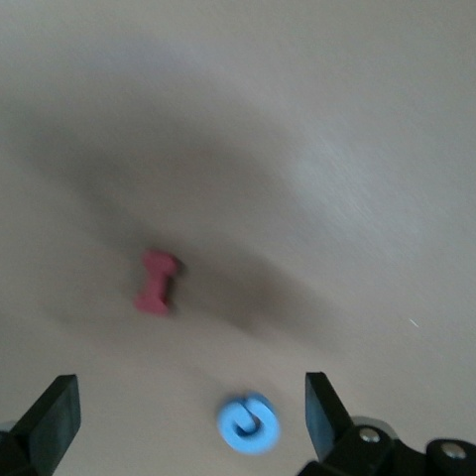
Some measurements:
Tool frame: the bright blue letter at (248, 425)'s up/down offset from the tool axis? No need to be exact.
down: 5 cm
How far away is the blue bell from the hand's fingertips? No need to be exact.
not found
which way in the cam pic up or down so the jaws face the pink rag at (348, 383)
not in this picture
